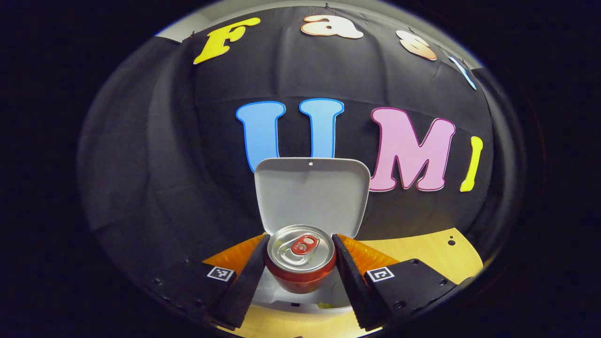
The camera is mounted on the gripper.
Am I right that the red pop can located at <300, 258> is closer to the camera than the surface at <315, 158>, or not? Yes.
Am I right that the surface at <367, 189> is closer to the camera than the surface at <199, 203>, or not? Yes.
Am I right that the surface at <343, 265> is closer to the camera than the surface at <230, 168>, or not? Yes.
